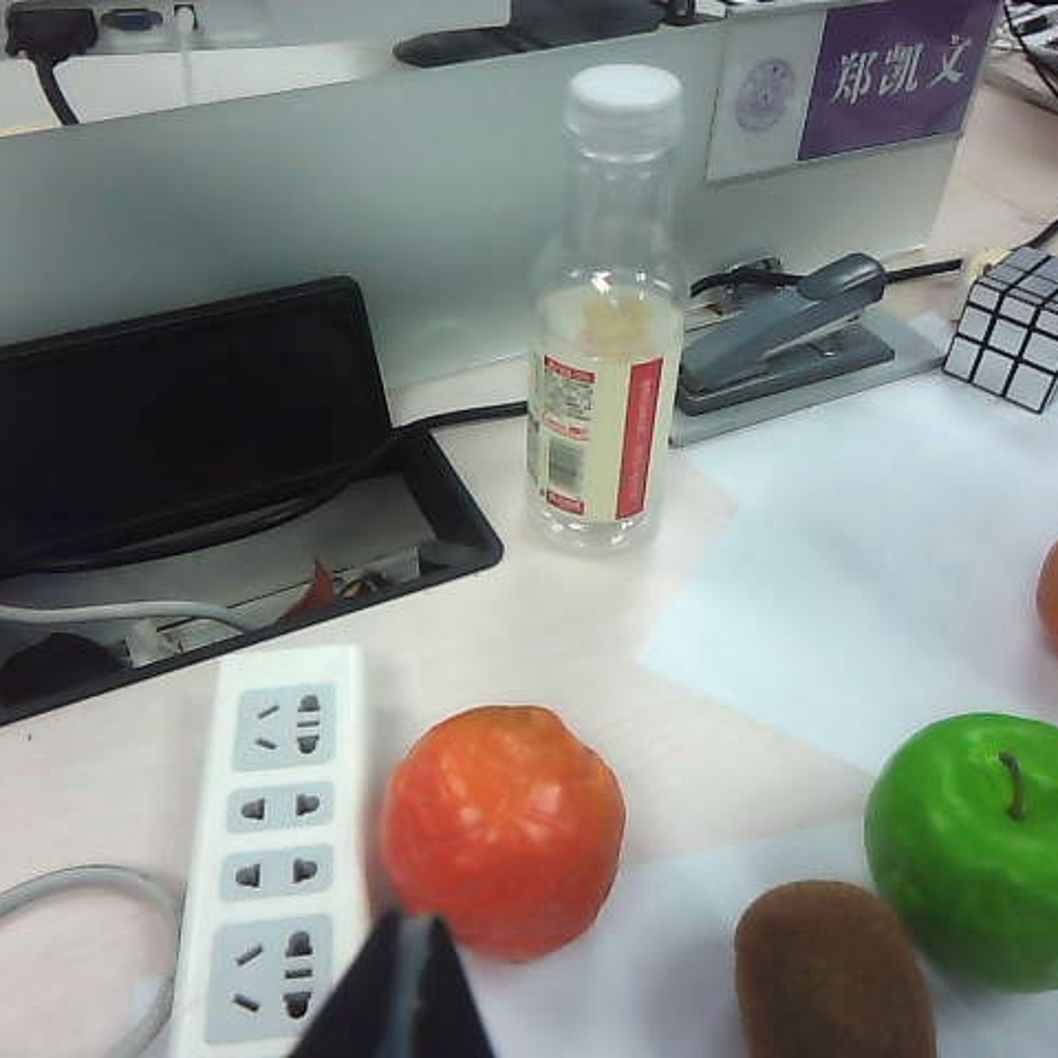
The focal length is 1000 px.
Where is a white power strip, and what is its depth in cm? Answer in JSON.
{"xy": [274, 843], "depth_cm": 31.8}
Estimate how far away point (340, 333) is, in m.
0.49
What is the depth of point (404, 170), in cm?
47.5
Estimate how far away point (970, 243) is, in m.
0.67
